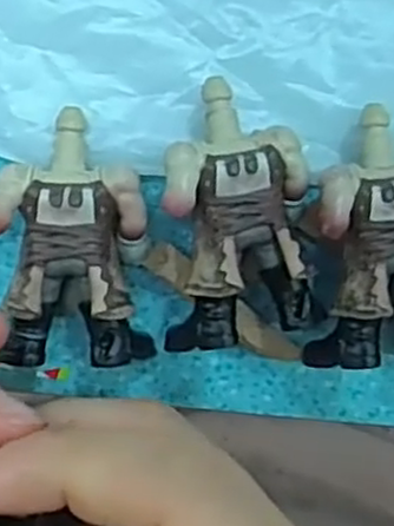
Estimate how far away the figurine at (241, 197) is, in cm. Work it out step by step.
Opposite edges: (210, 77), (233, 346)
Physical size ≈ 6.3 cm
Size in the image = √((233 − 210)² + (346 − 77)²) = 270 px
Focal length ≈ 840 px
Depth = focal length × physical size / size in the image = 840 × 6.3 / 270 = 19.6 cm
